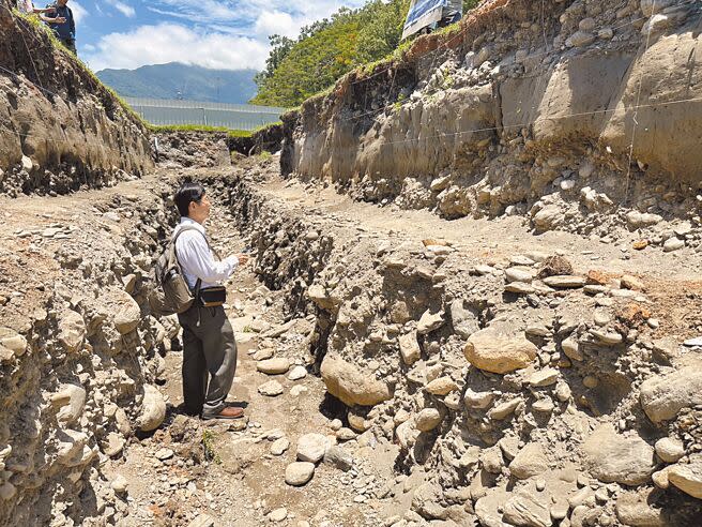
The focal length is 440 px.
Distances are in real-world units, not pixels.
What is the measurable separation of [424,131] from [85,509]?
683 centimetres

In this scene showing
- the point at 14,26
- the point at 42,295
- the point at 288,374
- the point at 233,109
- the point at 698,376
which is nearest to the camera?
the point at 698,376

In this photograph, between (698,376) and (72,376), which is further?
(72,376)

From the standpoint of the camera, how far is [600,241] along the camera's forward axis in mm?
4410

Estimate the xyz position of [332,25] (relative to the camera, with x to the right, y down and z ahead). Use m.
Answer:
(-2.06, -26.23, 48.34)

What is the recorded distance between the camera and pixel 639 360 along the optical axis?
2432 millimetres

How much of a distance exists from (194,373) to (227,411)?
52cm

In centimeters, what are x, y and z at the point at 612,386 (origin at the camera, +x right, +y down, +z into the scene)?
(150, 70, 251)

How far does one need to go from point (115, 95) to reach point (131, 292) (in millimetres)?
11323

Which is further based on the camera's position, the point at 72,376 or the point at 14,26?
the point at 14,26

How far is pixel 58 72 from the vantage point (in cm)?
900

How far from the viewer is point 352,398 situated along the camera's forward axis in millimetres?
4328

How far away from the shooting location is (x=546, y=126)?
17.1 ft

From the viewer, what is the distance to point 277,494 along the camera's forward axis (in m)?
3.52

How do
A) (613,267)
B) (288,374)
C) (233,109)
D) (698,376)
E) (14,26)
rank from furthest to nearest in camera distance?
(233,109) > (14,26) > (288,374) > (613,267) > (698,376)

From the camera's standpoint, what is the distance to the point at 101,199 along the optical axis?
8.24 meters

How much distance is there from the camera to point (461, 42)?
712 cm

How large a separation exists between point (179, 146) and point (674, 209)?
2365 cm

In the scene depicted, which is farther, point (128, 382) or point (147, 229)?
point (147, 229)

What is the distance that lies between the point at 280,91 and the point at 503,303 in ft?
143

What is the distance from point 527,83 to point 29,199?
284 inches

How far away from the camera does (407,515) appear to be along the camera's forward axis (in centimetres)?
296

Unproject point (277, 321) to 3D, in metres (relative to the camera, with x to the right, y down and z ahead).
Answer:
(-1.20, 0.96, 7.20)
